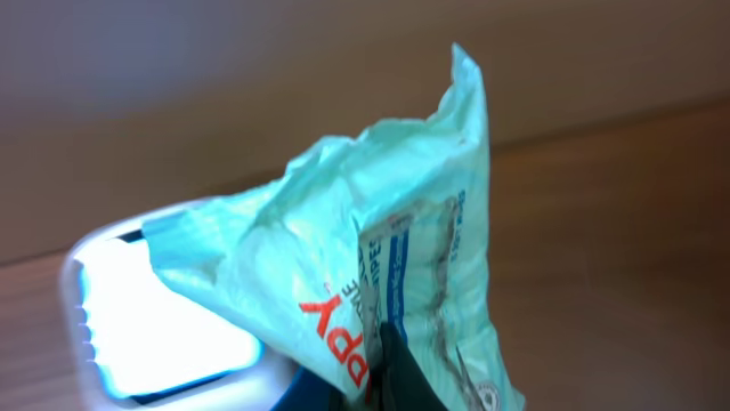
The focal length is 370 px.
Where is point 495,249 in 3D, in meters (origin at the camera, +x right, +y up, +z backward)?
(0.095, -0.032, -0.262)

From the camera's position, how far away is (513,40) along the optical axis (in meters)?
0.263

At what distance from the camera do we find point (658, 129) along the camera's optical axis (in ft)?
0.967

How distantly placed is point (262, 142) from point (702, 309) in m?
0.311

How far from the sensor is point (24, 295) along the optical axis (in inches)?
10.84

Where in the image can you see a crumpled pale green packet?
(388,217)

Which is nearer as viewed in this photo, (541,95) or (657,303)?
(657,303)

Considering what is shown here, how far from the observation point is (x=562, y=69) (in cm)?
27.6

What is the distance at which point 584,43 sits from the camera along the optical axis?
0.884 feet

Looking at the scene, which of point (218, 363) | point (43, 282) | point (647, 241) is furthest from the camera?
point (43, 282)

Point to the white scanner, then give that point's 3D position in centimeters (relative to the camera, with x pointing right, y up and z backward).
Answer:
(149, 308), at (-10.5, -5.2, -18.2)

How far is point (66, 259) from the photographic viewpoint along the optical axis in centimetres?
28.6

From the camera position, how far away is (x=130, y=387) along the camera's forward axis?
0.574ft

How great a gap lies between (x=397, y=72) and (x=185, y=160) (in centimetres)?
16.5

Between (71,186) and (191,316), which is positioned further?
(71,186)

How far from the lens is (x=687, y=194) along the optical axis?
26.9 cm

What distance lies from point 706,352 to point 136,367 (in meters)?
0.320

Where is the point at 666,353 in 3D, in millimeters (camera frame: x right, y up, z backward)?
(185, -91, -223)

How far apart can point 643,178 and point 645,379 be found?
0.473 ft
